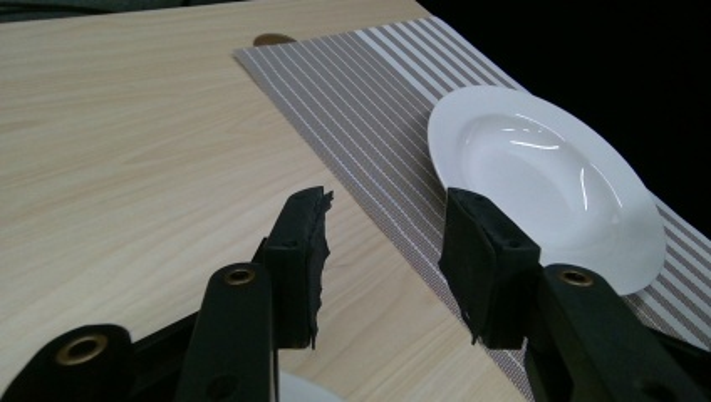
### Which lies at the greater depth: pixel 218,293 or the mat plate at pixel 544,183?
The mat plate at pixel 544,183.

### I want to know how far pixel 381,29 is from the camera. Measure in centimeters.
44.0 cm.

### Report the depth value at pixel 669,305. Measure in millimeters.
299 mm.

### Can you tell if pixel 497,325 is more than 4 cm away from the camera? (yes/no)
Yes.

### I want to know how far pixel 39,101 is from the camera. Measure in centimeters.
25.4 cm.

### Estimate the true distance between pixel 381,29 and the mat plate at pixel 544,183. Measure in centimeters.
26.0 cm.

